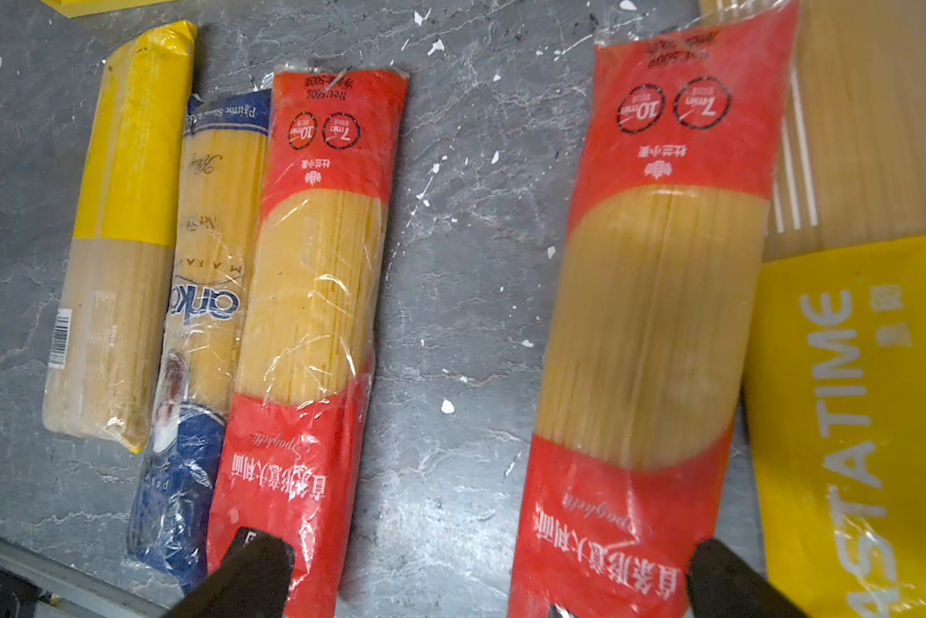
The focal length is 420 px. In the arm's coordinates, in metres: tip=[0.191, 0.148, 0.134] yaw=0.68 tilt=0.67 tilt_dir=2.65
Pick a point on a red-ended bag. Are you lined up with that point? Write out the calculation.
Red-ended bag: pixel (690, 93)
Spot straight below the gripper: (549, 465)
Offset right in the picture ≈ 0.066 m
Offset up in the picture ≈ 0.146 m
Picture right, in the arm's axes = (cos(yaw), sin(yaw)) = (cos(0.68), sin(0.68)) = (0.778, 0.629)
Picture up, in the arm's axes = (-sin(yaw), cos(yaw)) = (-0.629, 0.778)
Move = offset right · picture right + offset up · picture up = 0.066 · (0.778, 0.629) + 0.146 · (-0.629, 0.778) = (-0.040, 0.155) m
Target = tip + move = (0.191, 0.148) + (-0.040, 0.155) = (0.151, 0.303) m
Length of the move = √((-0.040)² + 0.155²) = 0.160 m
Lined up (within 0.02 m)? 0.160 ≥ 0.02, so no
